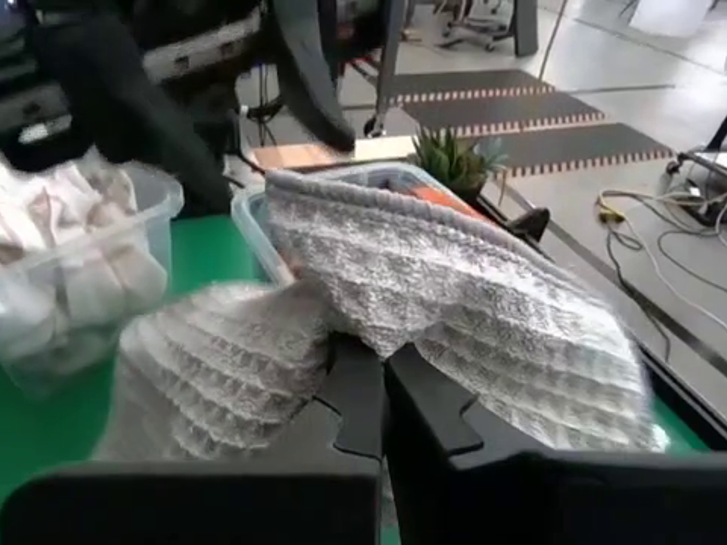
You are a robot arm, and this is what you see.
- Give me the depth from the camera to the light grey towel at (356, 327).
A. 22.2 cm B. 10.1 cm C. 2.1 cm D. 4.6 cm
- B.
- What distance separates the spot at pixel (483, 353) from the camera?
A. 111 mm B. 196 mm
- A.
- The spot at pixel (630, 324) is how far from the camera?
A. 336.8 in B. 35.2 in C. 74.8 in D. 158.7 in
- C.
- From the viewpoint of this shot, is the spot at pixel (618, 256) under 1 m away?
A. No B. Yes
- A.
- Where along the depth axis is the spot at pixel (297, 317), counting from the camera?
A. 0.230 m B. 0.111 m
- B.
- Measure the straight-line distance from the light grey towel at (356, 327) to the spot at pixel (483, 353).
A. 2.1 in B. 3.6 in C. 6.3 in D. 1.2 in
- D.
